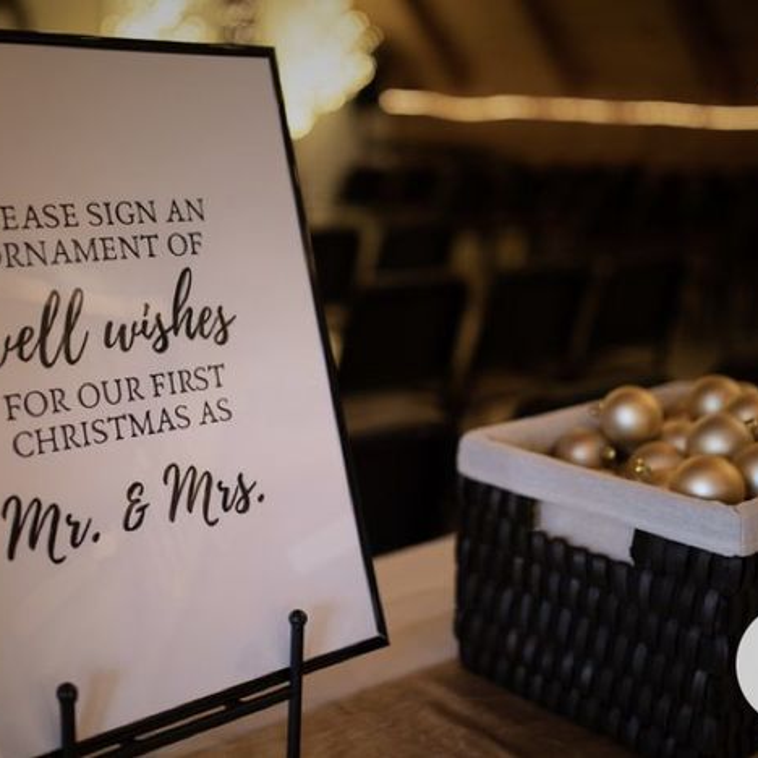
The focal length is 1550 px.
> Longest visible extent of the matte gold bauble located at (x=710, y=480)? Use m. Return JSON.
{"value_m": 0.06}
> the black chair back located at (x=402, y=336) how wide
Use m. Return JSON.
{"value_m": 0.37}
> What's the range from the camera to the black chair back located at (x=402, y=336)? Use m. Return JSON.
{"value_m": 3.67}
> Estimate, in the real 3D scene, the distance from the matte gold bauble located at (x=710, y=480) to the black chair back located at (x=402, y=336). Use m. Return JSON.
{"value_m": 2.38}
